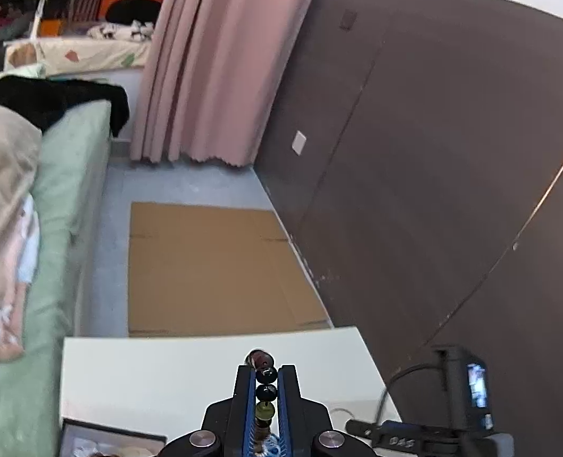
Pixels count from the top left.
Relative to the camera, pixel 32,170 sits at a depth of 54 cm.
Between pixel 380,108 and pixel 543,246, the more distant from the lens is pixel 380,108.
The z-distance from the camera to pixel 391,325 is 88 cm.
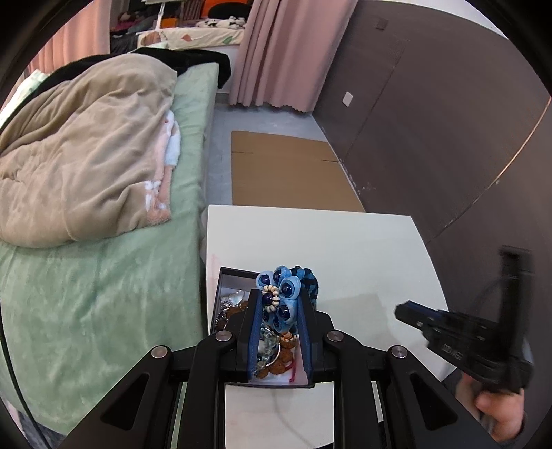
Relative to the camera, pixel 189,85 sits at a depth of 58 cm.
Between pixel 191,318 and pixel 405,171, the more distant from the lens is pixel 405,171.
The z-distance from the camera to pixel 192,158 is 39 cm.
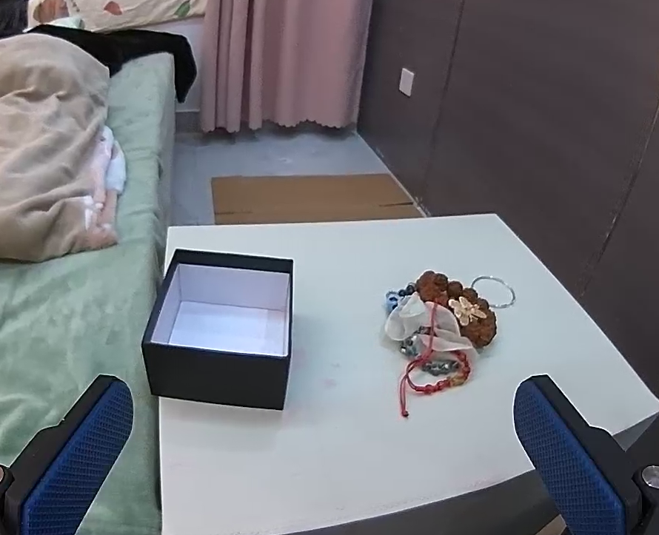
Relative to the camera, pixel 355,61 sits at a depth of 177 cm.
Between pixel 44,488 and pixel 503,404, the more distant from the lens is pixel 503,404.
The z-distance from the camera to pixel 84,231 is 45 cm.
